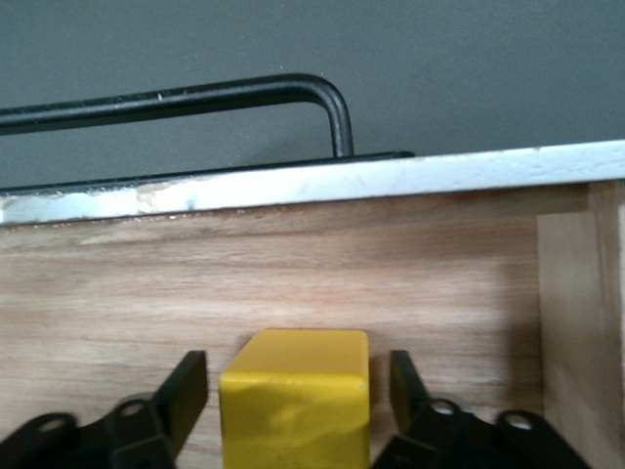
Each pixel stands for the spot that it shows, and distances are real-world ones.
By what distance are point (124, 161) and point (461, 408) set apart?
27.8 cm

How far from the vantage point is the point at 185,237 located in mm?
161

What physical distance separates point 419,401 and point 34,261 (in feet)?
0.59

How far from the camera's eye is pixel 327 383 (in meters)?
0.12

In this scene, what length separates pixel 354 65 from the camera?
0.857 ft

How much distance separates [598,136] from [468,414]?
234 millimetres

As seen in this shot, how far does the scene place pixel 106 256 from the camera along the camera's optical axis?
17.2 centimetres

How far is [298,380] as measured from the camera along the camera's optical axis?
12.3 cm

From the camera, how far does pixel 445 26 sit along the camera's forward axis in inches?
9.93

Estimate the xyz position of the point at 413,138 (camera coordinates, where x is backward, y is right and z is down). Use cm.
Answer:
(-26.3, 6.9, -6.8)

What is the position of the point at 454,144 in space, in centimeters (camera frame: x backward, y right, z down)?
(-26.0, 9.6, -6.4)

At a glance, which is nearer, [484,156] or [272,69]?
[484,156]

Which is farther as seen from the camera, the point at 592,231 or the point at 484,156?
the point at 592,231

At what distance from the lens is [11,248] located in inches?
6.51

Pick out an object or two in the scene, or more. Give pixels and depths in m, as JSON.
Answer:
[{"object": "block", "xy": [295, 396], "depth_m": 0.123}, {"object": "light wood floor", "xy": [293, 283], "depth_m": 0.165}]

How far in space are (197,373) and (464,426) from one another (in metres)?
0.10

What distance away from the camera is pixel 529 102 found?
0.25 m

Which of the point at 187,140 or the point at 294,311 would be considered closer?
the point at 294,311
